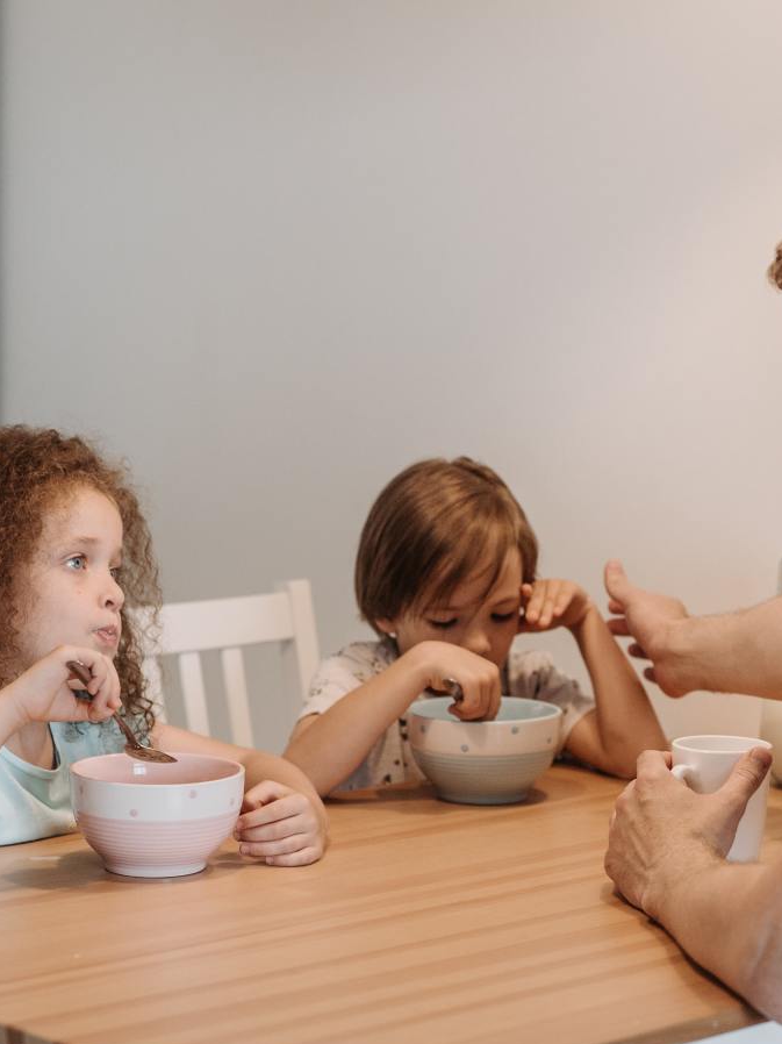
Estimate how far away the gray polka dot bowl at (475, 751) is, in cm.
165.5
